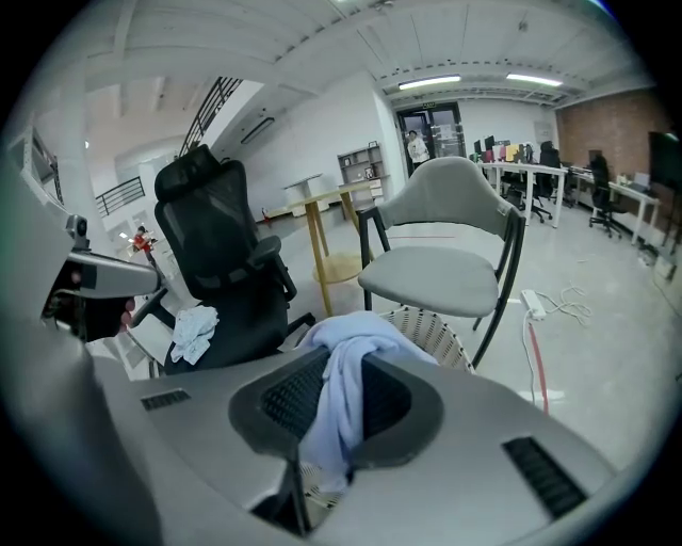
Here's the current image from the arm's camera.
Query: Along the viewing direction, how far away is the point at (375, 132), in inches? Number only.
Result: 90.6
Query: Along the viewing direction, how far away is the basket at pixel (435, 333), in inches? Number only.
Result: 14.6
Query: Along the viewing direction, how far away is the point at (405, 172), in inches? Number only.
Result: 152.7
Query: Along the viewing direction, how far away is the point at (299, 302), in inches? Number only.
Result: 47.9
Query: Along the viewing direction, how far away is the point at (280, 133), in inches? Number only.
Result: 113.3
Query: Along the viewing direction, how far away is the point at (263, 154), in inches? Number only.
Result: 129.3
